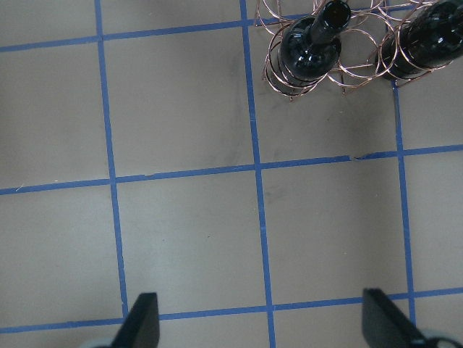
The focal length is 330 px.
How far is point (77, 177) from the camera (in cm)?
56.2
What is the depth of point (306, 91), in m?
0.507
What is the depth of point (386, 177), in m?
0.555
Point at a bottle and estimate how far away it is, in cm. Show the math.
Position in the image: (309, 54)
Edges: (302, 18), (331, 66)
Size in pixels = √((331 - 302)² + (66 - 18)²) = 56 px
Physical size ≈ 6.5 cm
Distance from the camera = focal length × physical size / size in pixels = 330 × 6.5 / 56 = 38.3 cm
